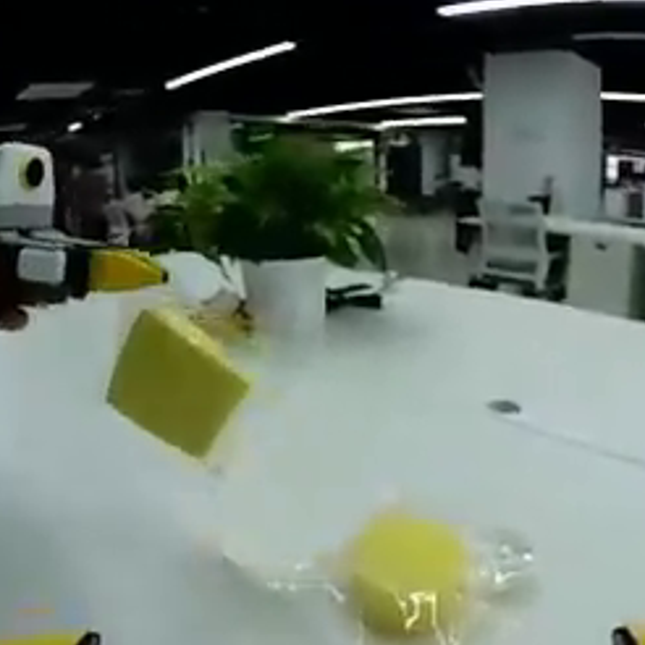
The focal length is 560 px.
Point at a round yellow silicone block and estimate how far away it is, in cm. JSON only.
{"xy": [405, 562], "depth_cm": 32.9}
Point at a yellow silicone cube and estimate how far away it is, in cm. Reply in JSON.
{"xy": [176, 384], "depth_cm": 32.1}
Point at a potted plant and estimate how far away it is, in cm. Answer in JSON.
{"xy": [287, 208], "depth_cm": 81.7}
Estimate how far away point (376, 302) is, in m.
1.080
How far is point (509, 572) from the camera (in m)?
0.360
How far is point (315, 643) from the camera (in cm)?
31.2
